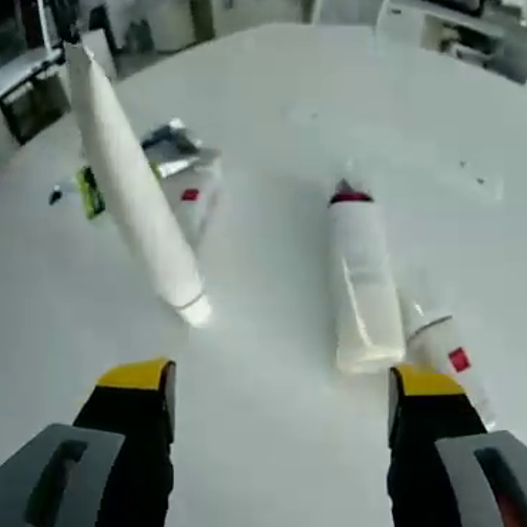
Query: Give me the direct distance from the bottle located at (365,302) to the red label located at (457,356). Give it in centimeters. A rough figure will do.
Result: 7 cm.
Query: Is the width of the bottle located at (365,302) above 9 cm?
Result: No.
